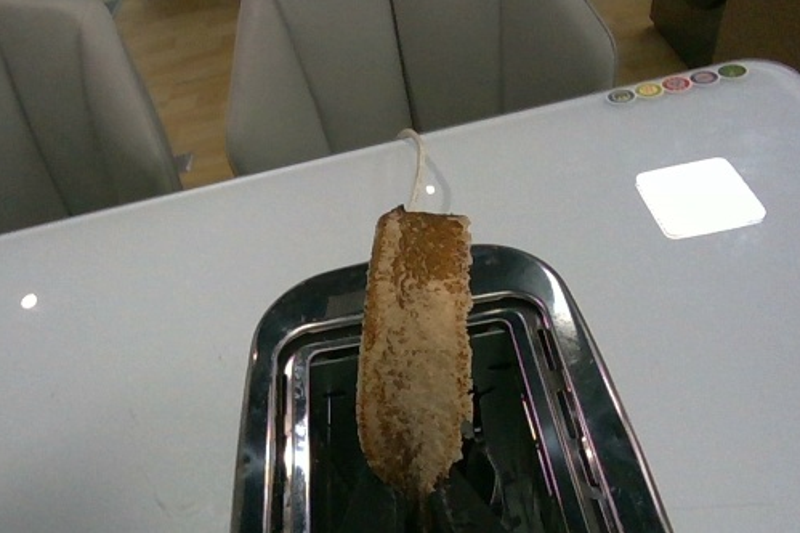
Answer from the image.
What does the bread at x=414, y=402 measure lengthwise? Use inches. 1.8 inches
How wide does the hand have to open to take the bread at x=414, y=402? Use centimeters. 1.5 centimeters
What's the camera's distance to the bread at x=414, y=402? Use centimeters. 8.9 centimeters
